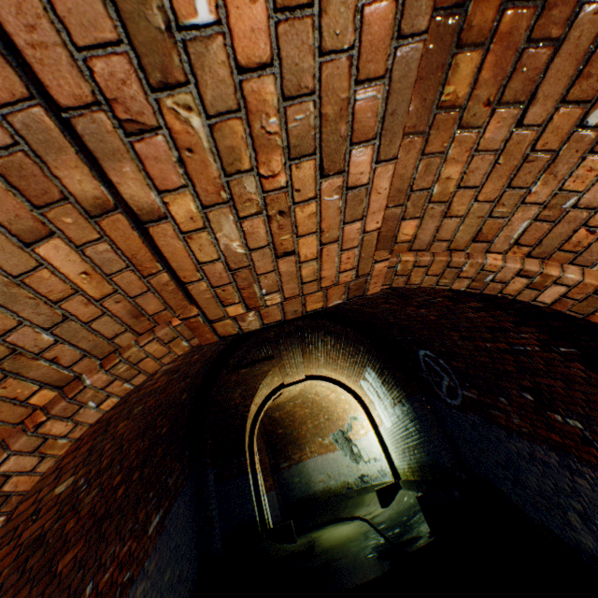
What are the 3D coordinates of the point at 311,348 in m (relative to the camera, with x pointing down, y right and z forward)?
(1.53, 0.38, 9.12)

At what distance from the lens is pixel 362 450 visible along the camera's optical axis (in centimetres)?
1209

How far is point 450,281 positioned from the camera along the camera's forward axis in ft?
5.45

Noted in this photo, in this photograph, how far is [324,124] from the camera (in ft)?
2.58

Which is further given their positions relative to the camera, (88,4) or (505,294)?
(505,294)

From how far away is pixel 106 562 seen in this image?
278 centimetres

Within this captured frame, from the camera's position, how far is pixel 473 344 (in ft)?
11.3

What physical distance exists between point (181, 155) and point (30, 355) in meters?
0.95

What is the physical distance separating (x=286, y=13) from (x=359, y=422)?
12970 millimetres

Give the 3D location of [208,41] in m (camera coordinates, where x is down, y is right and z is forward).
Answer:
(-0.50, -0.17, 0.58)

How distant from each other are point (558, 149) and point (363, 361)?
25.2 feet

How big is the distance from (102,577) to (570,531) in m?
4.74

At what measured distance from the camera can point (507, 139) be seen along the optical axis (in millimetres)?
1024

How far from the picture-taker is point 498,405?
12.2 ft

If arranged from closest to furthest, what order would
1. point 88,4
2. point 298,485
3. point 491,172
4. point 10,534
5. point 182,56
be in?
point 88,4, point 182,56, point 491,172, point 10,534, point 298,485

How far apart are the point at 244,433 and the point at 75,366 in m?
9.80

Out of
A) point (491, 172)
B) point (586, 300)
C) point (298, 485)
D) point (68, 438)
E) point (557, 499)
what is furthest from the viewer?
point (298, 485)

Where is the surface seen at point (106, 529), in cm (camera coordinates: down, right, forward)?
(219, -182, 284)

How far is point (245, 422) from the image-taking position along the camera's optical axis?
1010cm

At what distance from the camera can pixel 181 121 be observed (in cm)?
68

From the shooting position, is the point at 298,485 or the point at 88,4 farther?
the point at 298,485

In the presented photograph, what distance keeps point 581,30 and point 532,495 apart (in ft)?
15.6
